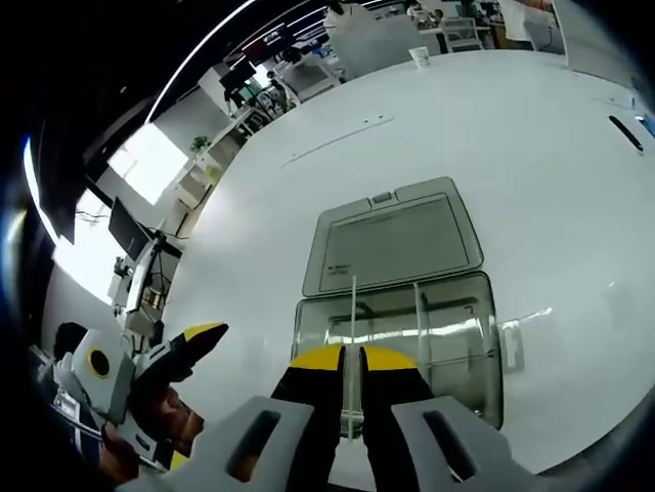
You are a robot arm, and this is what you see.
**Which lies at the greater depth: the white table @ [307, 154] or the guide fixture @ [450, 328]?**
Probably the white table.

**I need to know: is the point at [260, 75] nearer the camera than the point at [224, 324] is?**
Nope.

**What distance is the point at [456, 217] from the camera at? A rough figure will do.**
I'd estimate 183 millimeters.

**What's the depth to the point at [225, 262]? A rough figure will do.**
Roughly 400 millimeters.

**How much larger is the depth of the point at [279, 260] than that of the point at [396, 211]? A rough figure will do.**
The point at [279, 260] is farther by 82 millimeters.

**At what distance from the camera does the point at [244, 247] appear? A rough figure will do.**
The camera is 390 millimeters from the point at [244, 247].

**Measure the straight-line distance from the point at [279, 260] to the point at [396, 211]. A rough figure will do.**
roughly 184 millimeters

